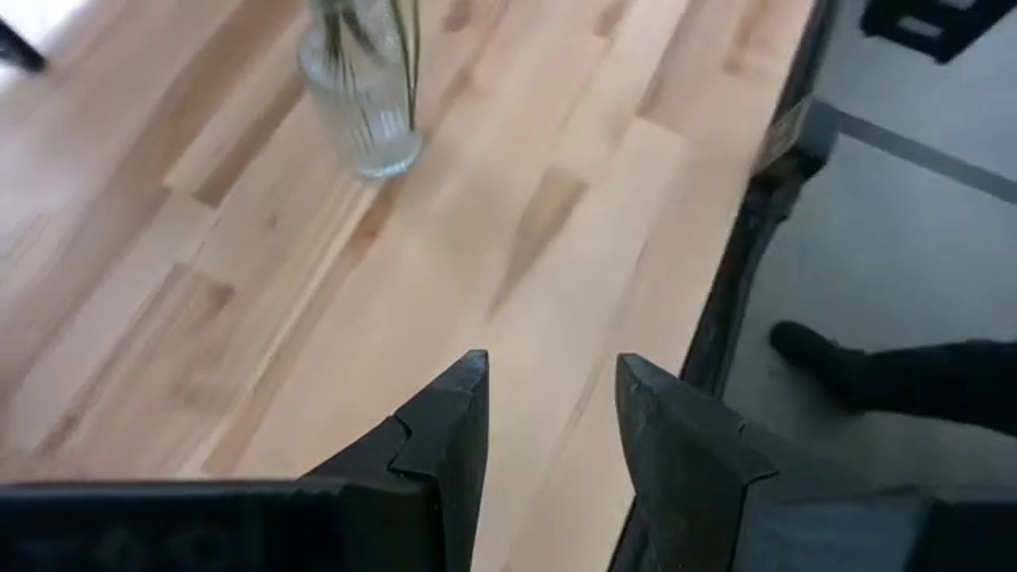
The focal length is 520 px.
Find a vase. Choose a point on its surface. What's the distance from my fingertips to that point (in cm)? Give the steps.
Where the fingertips would meet: pixel (559, 380), depth ≈ 11.0 cm
Vase: pixel (358, 50), depth ≈ 26.7 cm
Forward = object depth - fingertip depth = 26.7 - 11.0 = 15.7 cm
Right of the fingertips ≈ -9.0 cm
Down from the fingertips ≈ -14.4 cm
Total distance = sqrt(forward^2 + right^2 + down^2) = sqrt(15.7^2 + (-9.0)^2 + (-14.4)^2) = 23.1 cm
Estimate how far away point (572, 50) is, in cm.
39.5
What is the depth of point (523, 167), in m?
0.360
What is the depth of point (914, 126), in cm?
147.3
